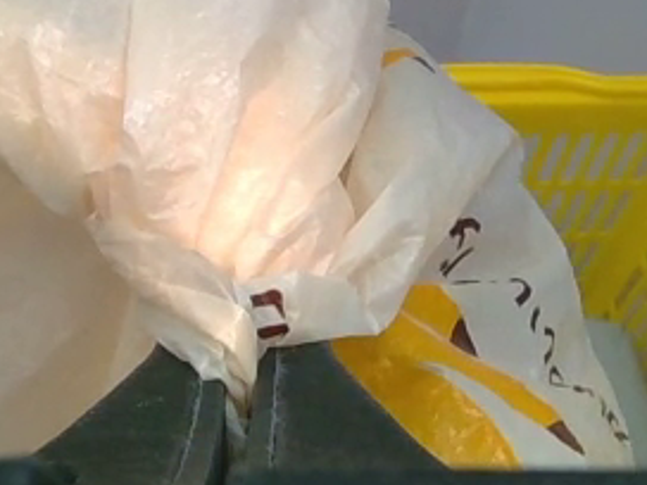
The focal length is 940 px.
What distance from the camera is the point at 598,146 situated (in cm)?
54.5

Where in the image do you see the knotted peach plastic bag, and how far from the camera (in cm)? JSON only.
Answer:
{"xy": [167, 98], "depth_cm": 12.8}

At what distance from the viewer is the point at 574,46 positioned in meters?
0.658

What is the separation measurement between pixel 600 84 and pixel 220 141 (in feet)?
1.393

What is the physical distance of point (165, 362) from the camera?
108 mm

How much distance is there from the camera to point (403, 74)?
15.6 centimetres

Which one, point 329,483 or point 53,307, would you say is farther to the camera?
point 53,307

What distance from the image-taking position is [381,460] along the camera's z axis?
8.0cm

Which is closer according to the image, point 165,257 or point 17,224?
point 165,257

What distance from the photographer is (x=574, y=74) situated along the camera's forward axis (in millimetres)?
510

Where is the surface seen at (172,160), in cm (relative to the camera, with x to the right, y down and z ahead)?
(-2.0, -1.1, 12.5)

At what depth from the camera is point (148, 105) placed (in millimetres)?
127

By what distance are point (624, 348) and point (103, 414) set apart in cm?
53.3

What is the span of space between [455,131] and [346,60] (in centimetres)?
2.5

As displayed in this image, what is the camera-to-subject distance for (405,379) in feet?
0.475

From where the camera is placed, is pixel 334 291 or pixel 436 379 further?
pixel 436 379

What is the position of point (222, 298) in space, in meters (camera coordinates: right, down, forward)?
(-0.013, 0.007, 0.116)
